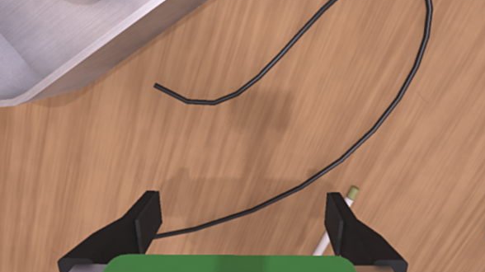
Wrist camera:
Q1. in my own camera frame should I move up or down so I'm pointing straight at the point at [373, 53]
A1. Move the hand up.

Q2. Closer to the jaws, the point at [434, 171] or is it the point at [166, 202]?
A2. The closer one is the point at [166, 202].

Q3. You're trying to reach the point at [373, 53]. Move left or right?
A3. I'm going with right.

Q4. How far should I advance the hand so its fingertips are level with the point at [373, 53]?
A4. 3.7 inches or so.

